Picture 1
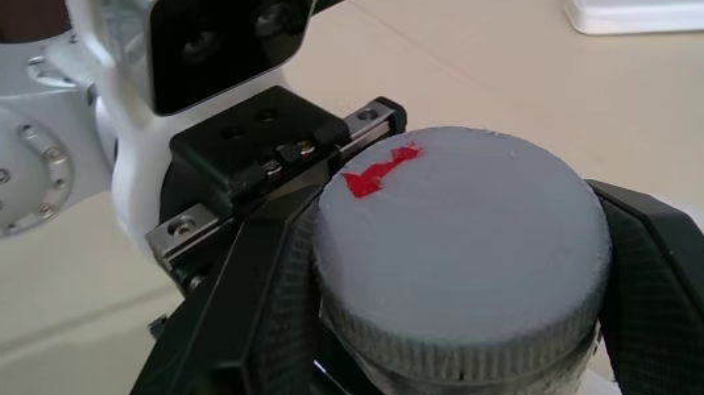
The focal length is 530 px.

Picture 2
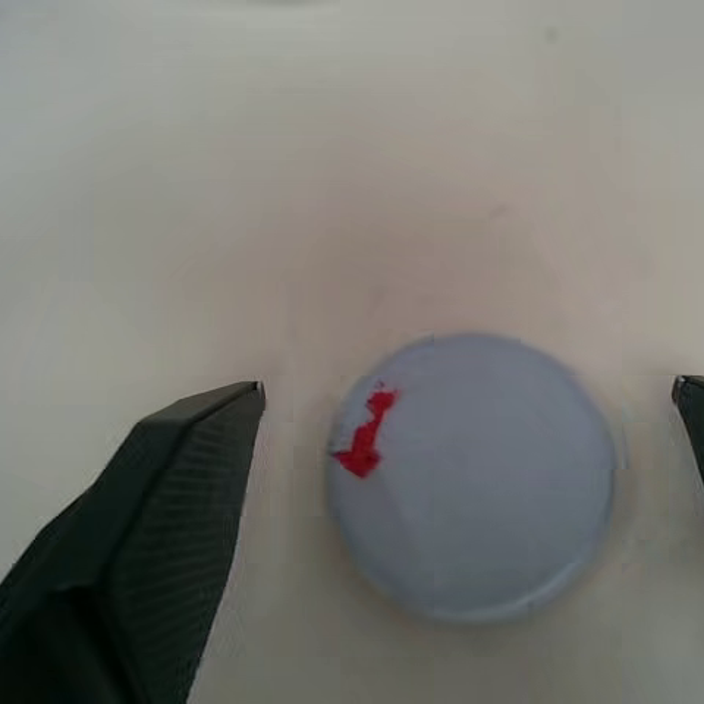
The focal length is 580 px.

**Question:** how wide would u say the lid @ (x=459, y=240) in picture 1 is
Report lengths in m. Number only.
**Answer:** 0.046

